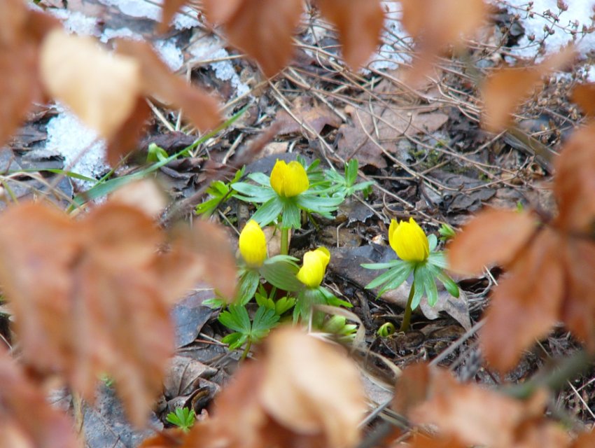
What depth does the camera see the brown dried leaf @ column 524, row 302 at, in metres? ~0.407 metres.
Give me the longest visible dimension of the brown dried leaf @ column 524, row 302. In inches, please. ~2.5 inches.
